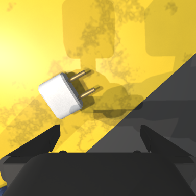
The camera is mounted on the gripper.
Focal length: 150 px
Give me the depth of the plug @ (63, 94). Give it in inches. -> 5.2 in
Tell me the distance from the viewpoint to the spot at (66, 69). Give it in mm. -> 146 mm
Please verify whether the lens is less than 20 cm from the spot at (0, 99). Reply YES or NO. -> YES
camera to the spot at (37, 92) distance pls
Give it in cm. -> 15.1 cm
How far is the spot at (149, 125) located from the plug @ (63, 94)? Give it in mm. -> 107 mm
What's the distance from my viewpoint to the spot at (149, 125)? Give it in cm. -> 17.2 cm
